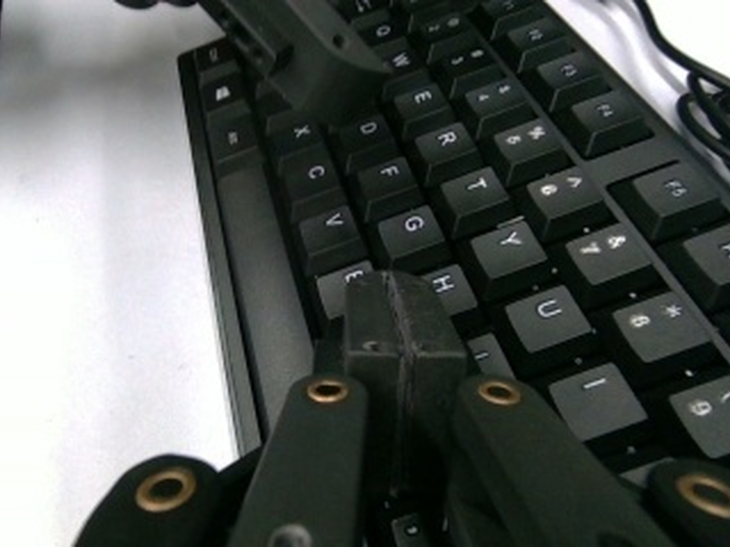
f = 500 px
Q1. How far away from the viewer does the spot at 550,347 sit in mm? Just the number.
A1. 106

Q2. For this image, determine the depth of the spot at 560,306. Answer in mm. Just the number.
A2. 110

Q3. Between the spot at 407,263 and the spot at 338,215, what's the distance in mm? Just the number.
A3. 24

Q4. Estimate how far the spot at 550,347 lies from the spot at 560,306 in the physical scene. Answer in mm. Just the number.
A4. 10

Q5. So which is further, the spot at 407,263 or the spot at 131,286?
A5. spot at 131,286

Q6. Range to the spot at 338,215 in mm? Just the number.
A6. 134

